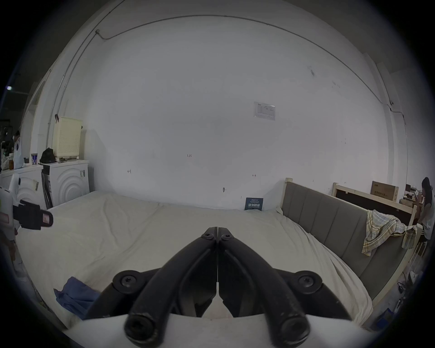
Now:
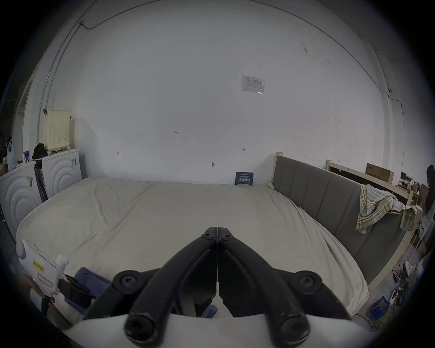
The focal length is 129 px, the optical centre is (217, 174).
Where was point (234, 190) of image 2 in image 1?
[245, 215]
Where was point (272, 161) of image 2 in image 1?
[282, 186]
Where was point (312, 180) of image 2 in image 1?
[322, 207]
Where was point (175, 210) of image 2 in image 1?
[188, 236]
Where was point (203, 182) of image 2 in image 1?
[213, 207]
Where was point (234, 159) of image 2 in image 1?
[244, 185]
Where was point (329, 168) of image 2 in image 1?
[336, 191]
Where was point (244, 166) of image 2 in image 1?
[254, 192]
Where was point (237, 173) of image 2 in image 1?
[247, 199]
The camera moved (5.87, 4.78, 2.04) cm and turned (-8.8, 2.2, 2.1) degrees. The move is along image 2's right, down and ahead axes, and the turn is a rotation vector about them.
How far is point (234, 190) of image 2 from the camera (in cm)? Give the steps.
In image 1: (245, 215)
Lens distortion: small
With the camera's turn undone = (245, 215) rotated by (8.8, -2.2, -2.1) degrees = (240, 193)
Parallax in x = 240 - 234 = 6 px, too small to triangulate
Depth by eye ≈ 103.9 cm
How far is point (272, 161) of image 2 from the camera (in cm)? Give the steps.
In image 1: (282, 186)
Lens distortion: too large to triangulate
Depth by eye ≈ 120.3 cm
